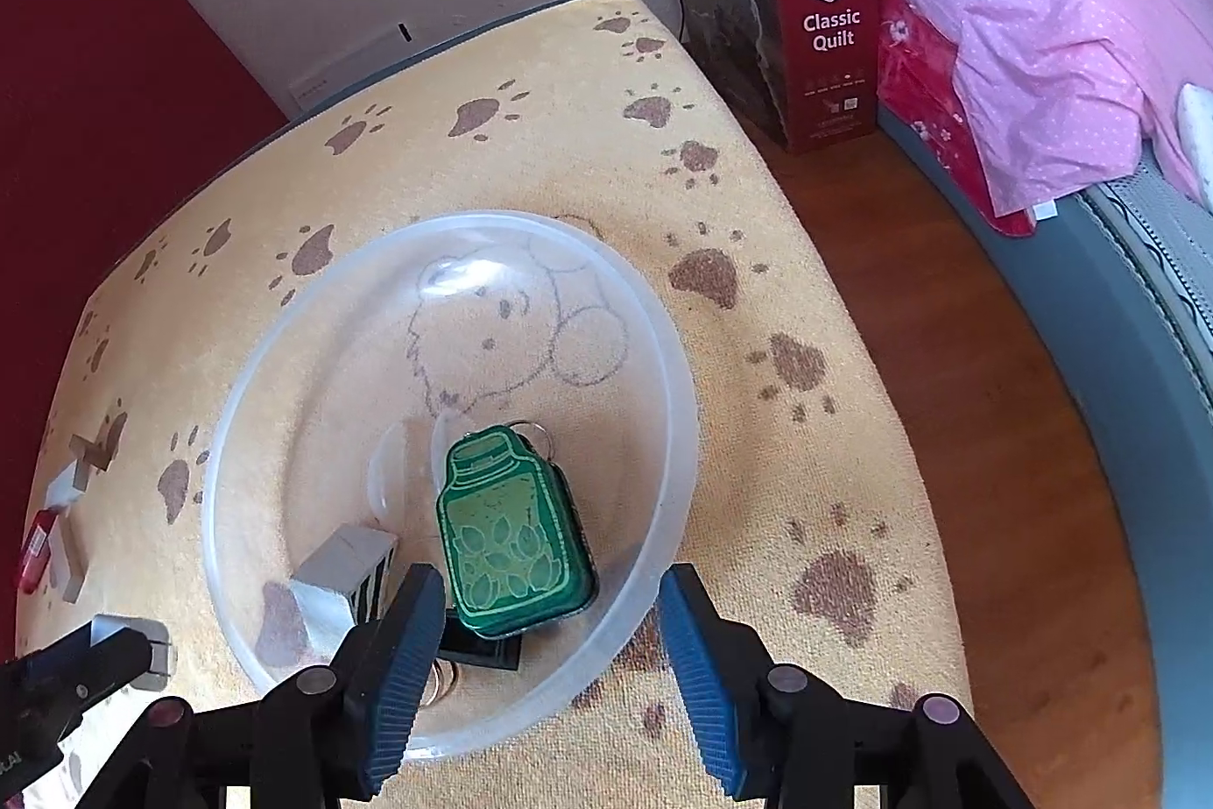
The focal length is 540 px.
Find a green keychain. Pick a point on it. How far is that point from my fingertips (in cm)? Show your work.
Where the fingertips would meet: at (559, 585), depth: about 12.9 cm
Green keychain: at (513, 529), depth: about 15.9 cm
Ahead = object depth - fingertip depth = 15.9 - 12.9 = 3.0 cm
Right of the fingertips: about -1.3 cm
Down from the fingertips: about -0.9 cm
Straight-line distance = sqrt(ahead^2 + right^2 + down^2) = sqrt(3.0^2 + (-1.3)^2 + (-0.9)^2) = 3.4 cm
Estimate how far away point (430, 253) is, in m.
0.255
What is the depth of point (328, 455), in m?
0.247
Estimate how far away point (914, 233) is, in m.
0.905
